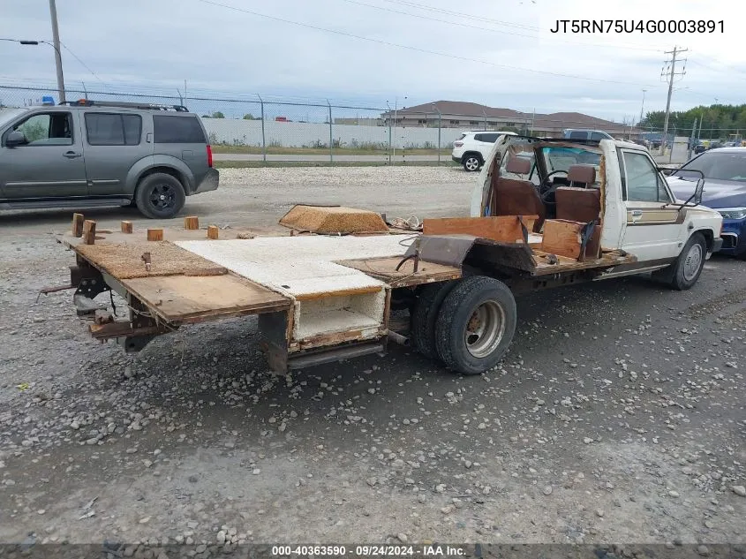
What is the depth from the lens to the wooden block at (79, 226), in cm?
485.2
